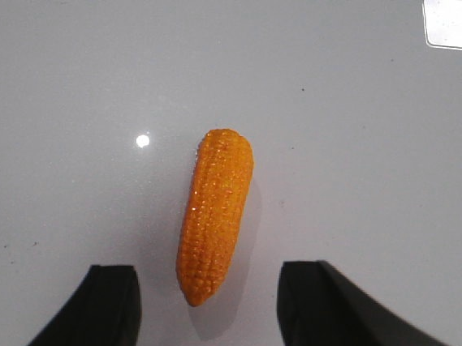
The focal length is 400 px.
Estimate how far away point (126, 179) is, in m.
0.34
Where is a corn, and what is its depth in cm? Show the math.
Location: (222, 173)
Opposite edges: (195, 305), (231, 130)
Size in the image = √((231 − 195)² + (305 − 130)²) = 179 px
Real size ≈ 13.3 cm
Distance from the camera = focal length × real size ÷ size in the image = 400 × 13.3 ÷ 179 = 29.7 cm
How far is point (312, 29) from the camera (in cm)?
40.7
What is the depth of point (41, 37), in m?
0.41
